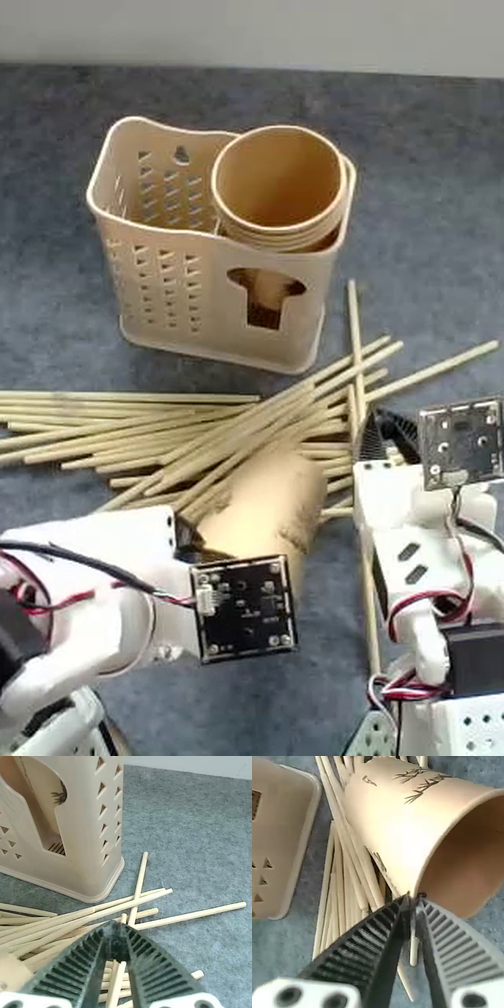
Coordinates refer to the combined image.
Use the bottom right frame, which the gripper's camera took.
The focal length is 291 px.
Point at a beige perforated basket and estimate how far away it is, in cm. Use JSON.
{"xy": [274, 830], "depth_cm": 23.9}
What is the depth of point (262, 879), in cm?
24.4
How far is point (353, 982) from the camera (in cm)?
8.2
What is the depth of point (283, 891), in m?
0.268
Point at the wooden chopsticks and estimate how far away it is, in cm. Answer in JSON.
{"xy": [343, 839], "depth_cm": 24.0}
